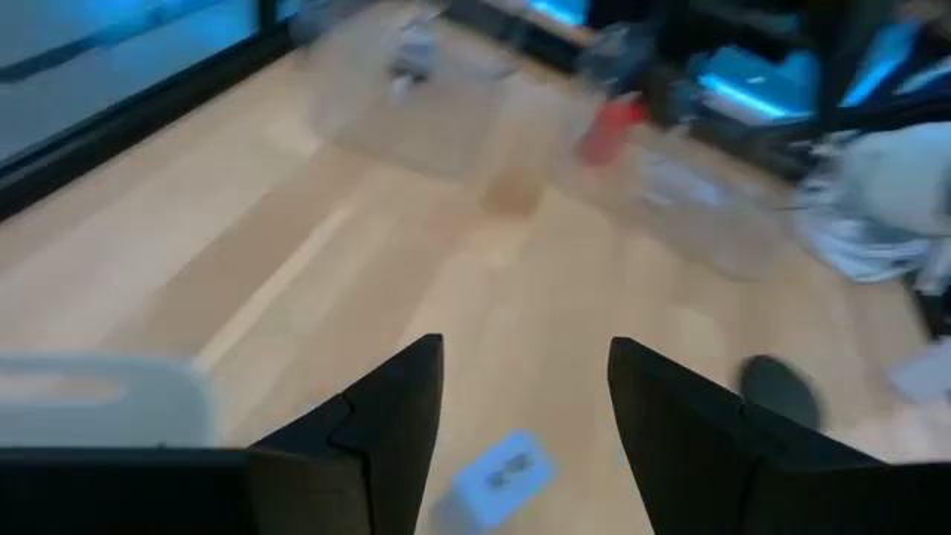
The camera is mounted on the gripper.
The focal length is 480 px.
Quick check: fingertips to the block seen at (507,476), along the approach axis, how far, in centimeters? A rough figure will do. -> around 8 centimeters
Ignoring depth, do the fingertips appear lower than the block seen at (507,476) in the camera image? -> no
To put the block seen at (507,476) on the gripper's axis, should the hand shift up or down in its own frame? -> down
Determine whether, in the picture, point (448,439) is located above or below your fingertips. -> below
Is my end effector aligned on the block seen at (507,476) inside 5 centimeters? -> no
